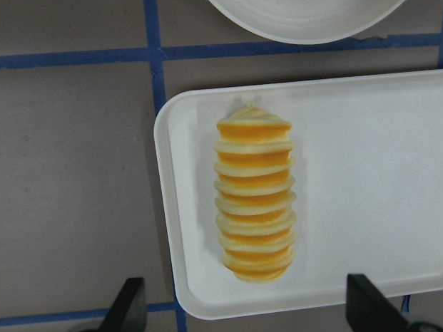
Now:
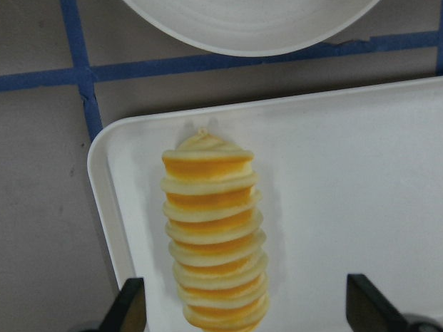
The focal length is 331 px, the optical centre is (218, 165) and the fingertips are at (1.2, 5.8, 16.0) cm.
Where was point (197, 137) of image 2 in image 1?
[246, 109]
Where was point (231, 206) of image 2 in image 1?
[274, 165]
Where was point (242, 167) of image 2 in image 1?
[284, 134]
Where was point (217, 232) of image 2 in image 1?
[261, 186]
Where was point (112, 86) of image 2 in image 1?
[177, 64]
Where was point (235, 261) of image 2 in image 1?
[273, 212]
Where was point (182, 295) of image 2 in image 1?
[224, 242]
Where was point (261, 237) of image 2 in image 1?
[293, 196]
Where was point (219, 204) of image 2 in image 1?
[265, 162]
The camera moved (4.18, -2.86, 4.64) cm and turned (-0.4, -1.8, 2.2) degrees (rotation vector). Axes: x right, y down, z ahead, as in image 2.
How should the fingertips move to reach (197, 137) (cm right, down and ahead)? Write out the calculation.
Same point in image 1: (246, 109)
Lens distortion: small
Without the rotation = (246, 109) rotated by (0.4, 1.8, -2.2) degrees = (254, 105)
Shift in x = 254 - 197 = 57 px
Pixels from centre = 254 - 218 = 36 px
Depth = (focal length × move right - pixels from centre × move ahead) / shift = (331 × 4.18 - 36 × 4.64) / 57 = (1383.58 - 167.04) / 57 = 1216.54 / 57 = 21.3 cm
Right of the camera = (x - centre x) × depth / focal length = (197 - 218) × 21.3 / 331 = -1.4 cm
Down from the camera = (y - centre y) × depth / focal length = (137 - 165) × 21.3 / 331 = -1.8 cm
Offset = (right, down, depth) - fingertips = (-1.4, -1.8, 21.3) - (1.2, 5.8, 16.0) = (-2.6, -7.6, 5.3) cm
Between the fingers? no
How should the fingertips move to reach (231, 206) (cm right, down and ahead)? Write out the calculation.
Same point in image 1: (274, 165)
Lens distortion: small
Without the rotation = (274, 165) rotated by (0.4, 1.8, -2.2) degrees = (285, 160)
Shift in x = 285 - 231 = 54 px
Pixels from centre = 285 - 218 = 67 px
Depth = (focal length × move right - pixels from centre × move ahead) / shift = (331 × 4.18 - 67 × 4.64) / 54 = (1383.58 - 310.88) / 54 = 1072.7 / 54 = 19.9 cm
Right of the camera = (x - centre x) × depth / focal length = (231 - 218) × 19.9 / 331 = 0.8 cm
Down from the camera = (y - centre y) × depth / focal length = (206 - 165) × 19.9 / 331 = 2.5 cm
Offset = (right, down, depth) - fingertips = (0.8, 2.5, 19.9) - (1.2, 5.8, 16.0) = (-0.4, -3.3, 3.9) cm
Between the fingers? no
